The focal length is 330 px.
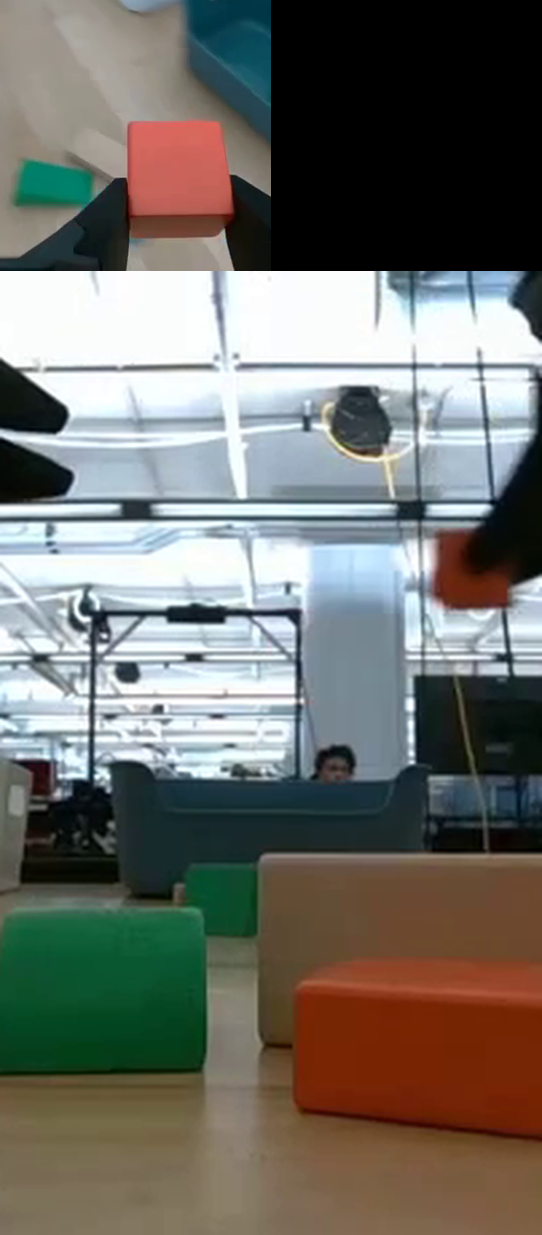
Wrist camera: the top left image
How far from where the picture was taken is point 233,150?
0.291m

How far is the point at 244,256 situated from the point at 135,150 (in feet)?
0.135

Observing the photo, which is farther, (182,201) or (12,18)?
(12,18)

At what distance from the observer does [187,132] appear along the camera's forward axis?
4.00 inches

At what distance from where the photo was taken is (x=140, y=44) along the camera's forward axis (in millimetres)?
364

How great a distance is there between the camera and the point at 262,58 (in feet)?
1.163

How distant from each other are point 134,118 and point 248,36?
17.3 cm

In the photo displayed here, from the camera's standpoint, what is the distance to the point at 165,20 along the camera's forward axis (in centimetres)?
38.7

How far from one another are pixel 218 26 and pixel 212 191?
1.002ft

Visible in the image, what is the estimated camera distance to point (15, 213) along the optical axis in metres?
0.256

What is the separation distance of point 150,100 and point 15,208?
155 mm

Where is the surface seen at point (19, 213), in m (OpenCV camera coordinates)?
(-0.090, 0.061, 0.256)

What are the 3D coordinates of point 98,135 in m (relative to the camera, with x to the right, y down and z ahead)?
(-0.031, 0.000, 0.281)

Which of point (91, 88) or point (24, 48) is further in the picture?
point (24, 48)

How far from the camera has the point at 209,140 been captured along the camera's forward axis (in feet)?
0.328

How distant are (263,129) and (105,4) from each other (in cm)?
24.4

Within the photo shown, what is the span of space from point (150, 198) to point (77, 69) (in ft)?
0.887

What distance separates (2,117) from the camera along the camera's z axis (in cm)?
30.6

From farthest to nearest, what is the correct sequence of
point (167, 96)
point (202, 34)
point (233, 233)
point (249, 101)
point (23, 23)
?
point (23, 23), point (202, 34), point (167, 96), point (249, 101), point (233, 233)

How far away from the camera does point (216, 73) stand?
0.967 feet

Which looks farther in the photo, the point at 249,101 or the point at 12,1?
the point at 12,1

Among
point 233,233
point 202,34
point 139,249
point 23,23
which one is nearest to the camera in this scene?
point 233,233

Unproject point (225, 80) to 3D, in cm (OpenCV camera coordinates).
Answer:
(8.0, -4.8, 28.8)
